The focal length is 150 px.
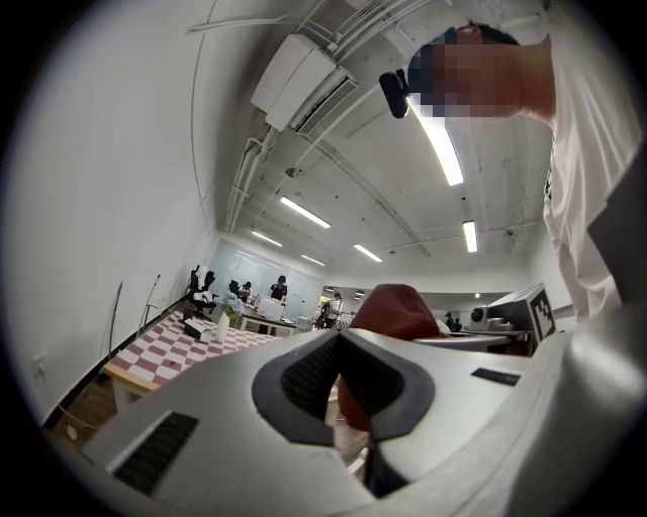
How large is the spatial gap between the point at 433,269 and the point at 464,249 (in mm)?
1087

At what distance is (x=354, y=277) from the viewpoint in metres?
5.504

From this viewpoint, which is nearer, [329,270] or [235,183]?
[235,183]

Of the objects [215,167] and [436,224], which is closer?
[215,167]

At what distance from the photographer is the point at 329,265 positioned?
6.071 metres

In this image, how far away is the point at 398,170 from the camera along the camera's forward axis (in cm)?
213.9

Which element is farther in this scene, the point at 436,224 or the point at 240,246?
the point at 240,246

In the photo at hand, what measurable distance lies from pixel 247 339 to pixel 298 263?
15.585 feet

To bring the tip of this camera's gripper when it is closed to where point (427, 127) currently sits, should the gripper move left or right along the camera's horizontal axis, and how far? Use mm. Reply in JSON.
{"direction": "right", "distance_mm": 858}

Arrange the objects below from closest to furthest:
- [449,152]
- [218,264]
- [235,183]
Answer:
[449,152], [235,183], [218,264]

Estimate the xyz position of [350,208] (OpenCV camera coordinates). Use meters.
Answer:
(0.451, -1.147, 3.545)

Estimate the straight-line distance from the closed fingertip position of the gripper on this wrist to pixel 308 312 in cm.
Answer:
575.1

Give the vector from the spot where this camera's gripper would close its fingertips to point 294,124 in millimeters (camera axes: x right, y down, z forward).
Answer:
(-427, -1554, 1277)

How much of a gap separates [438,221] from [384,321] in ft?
11.868

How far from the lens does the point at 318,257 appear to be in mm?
6033

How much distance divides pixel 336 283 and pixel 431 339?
5.715 metres

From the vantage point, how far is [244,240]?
504.2 cm

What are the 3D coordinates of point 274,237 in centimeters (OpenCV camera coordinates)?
(-216.1, -69.7, 553.5)

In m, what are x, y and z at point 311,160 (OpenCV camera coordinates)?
(-0.369, -1.812, 2.570)

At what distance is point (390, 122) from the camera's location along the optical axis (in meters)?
1.502

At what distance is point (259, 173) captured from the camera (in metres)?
3.272

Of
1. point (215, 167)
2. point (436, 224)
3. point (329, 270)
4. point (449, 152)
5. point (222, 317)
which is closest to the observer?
point (222, 317)

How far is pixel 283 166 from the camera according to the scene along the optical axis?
2.938 m

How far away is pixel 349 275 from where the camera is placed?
18.515 feet

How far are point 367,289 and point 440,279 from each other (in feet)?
7.714

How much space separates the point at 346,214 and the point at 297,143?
6.626 ft

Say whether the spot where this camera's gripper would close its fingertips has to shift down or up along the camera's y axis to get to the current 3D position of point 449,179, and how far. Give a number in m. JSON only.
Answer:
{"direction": "up", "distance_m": 0.945}
